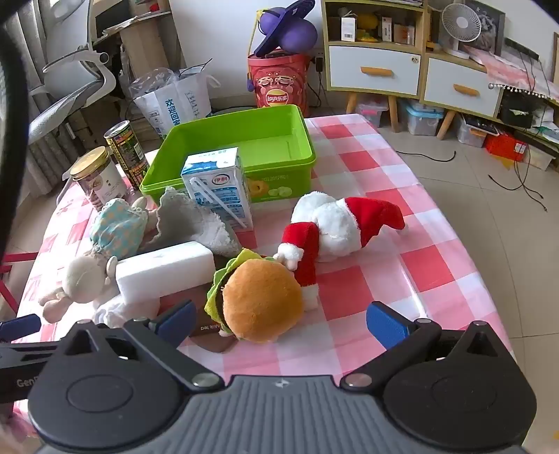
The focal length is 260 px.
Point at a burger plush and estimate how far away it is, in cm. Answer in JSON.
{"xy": [260, 297], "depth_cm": 19.7}
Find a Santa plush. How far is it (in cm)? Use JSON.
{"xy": [335, 227], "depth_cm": 25.5}
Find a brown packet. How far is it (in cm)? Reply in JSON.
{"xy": [210, 334], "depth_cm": 24.7}
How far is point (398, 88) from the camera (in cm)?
83.9
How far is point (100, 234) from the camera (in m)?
0.247
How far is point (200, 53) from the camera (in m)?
1.095
